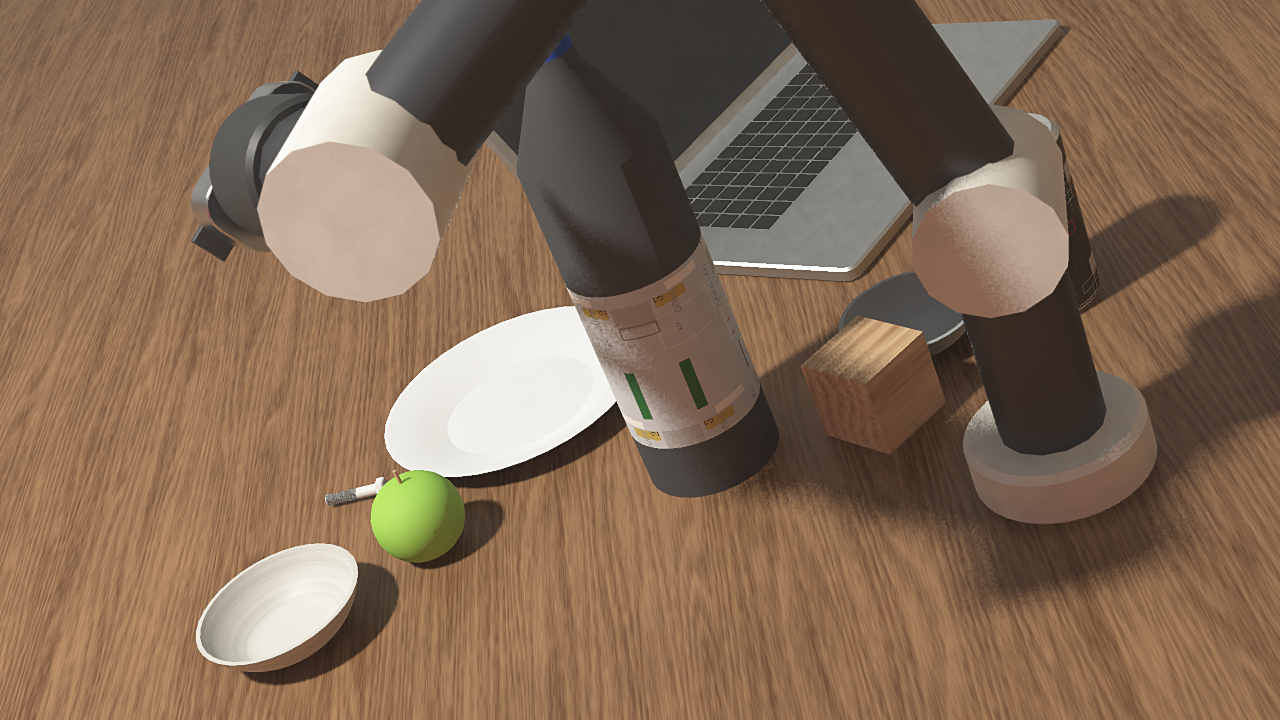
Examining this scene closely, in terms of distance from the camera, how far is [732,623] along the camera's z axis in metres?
1.101

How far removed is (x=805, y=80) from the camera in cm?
162.3

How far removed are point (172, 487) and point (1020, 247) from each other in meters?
0.739

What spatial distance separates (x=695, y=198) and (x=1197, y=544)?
1.971ft

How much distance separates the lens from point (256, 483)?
4.654 ft

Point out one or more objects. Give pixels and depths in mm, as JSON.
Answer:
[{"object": "plate", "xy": [500, 397], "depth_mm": 1389}, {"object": "bowl", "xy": [279, 609], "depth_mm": 1264}]

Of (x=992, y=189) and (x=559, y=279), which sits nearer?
(x=992, y=189)

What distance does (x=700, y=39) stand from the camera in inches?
64.01

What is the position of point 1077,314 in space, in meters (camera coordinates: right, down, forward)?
(0.236, -0.025, 1.045)

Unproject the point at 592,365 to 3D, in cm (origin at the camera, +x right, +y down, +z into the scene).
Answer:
(-3.4, 0.4, 137.9)

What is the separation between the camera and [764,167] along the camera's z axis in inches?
59.90

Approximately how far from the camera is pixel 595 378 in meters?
1.363

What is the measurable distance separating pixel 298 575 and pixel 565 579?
0.195 meters

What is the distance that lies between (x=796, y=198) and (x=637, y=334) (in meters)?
0.353

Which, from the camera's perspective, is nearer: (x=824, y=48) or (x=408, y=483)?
(x=824, y=48)

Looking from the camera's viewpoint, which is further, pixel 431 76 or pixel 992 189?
pixel 992 189

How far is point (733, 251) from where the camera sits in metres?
1.429

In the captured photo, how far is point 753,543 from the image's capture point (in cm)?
115.4
